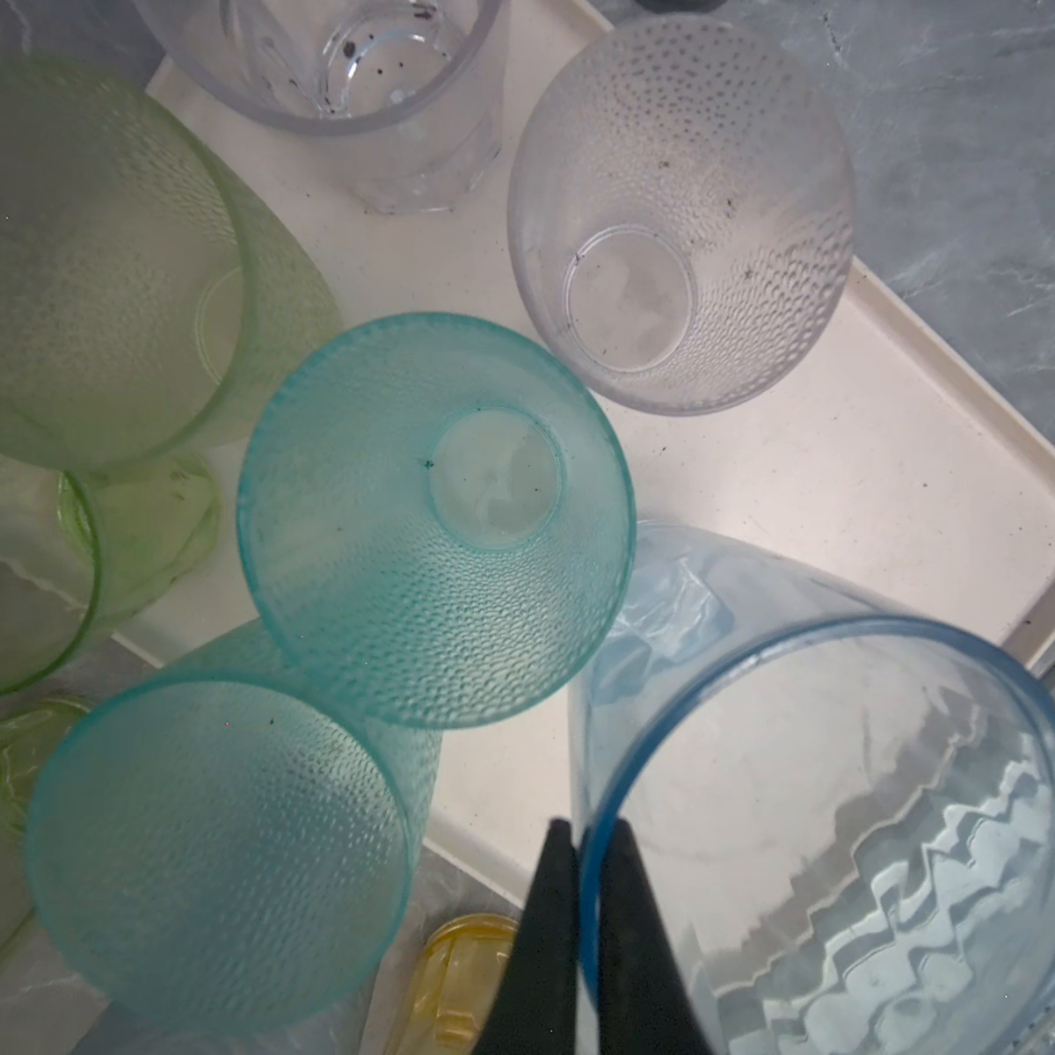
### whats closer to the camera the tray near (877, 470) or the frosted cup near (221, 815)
frosted cup

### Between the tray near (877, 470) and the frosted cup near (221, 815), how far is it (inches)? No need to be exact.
9

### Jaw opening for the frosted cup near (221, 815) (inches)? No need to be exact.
3

